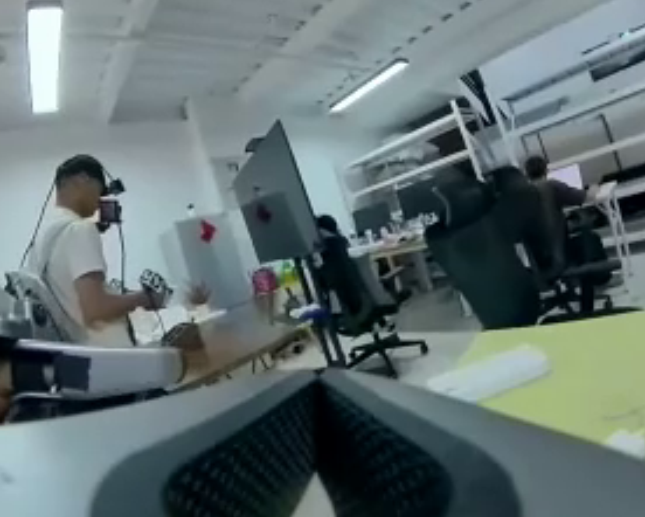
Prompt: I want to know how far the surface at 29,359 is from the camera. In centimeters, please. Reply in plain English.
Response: From the lens, the surface at 29,359 is about 18.3 cm away.

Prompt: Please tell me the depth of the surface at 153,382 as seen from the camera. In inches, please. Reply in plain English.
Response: Relative to the camera, the surface at 153,382 sits at a depth of 8.4 in.

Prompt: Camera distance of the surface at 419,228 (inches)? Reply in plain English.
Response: The depth of the surface at 419,228 is 138.5 in.

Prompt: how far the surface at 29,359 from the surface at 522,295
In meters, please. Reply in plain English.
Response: Going straight from the surface at 29,359 to the surface at 522,295 covers 1.470 m.

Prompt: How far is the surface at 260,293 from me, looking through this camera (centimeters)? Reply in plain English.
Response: Relative to the camera, the surface at 260,293 sits at a depth of 318.7 cm.

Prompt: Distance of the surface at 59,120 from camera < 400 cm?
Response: yes

